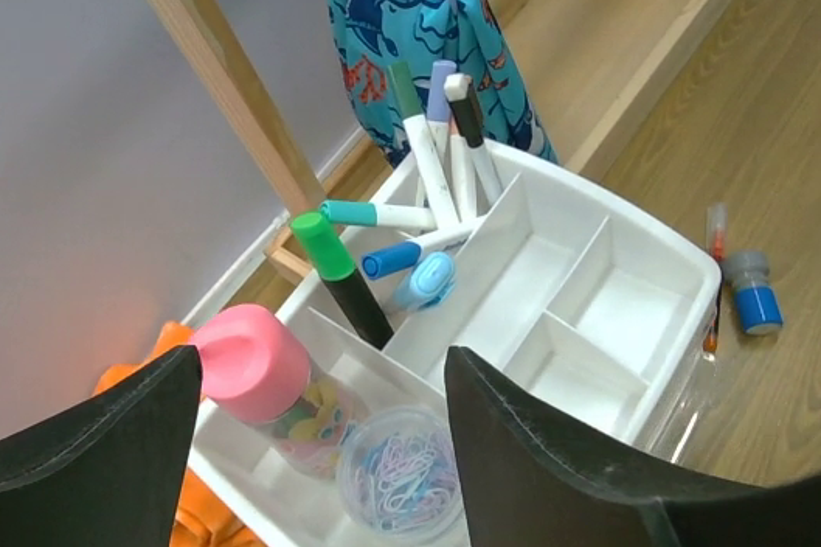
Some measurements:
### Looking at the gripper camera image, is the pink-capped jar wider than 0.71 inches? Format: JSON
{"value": true}

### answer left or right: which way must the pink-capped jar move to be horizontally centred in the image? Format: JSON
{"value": "right"}

